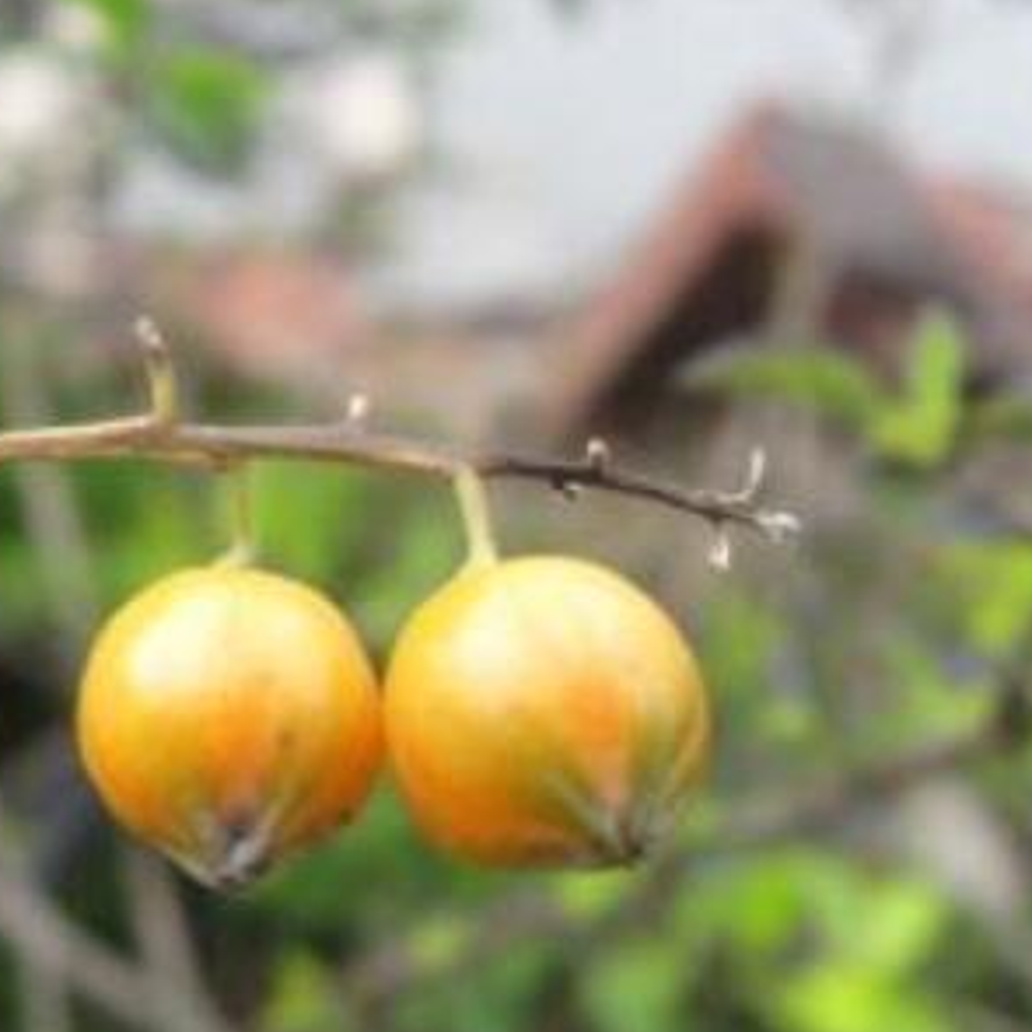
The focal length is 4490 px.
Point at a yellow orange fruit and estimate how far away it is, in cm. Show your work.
Pixel: (543, 715)
Edges: (393, 652), (697, 778)
Span in the image = √((697 - 393)² + (778 - 652)²) = 329 px
Real span ≈ 1.1 cm
Distance = focal length · real span / span in the image = 4490 · 1.1 / 329 = 15.0 cm
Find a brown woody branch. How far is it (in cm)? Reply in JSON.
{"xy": [166, 453], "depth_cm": 15.5}
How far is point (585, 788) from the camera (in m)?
0.154
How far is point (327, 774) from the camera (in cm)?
15.5
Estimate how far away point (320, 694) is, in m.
0.154
